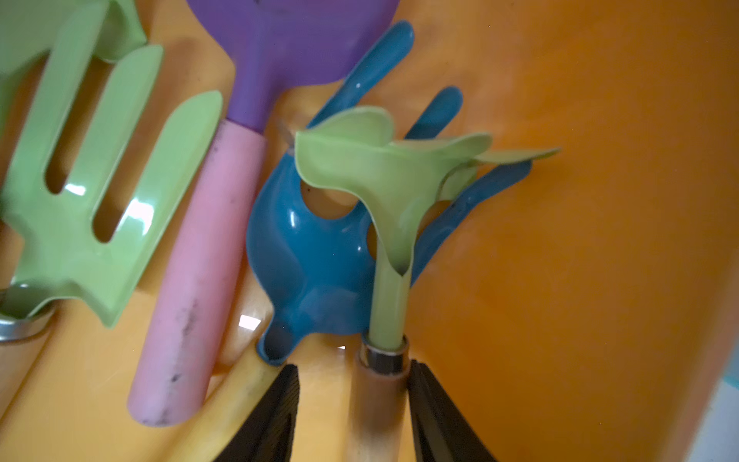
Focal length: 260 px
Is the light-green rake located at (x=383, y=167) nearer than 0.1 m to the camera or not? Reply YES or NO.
YES
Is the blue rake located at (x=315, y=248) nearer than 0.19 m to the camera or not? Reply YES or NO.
YES
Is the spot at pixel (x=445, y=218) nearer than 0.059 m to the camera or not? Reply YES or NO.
NO
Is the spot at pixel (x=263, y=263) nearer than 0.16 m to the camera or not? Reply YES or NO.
YES
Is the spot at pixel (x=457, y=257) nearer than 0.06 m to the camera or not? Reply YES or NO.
NO
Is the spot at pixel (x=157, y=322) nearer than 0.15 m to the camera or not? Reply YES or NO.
YES
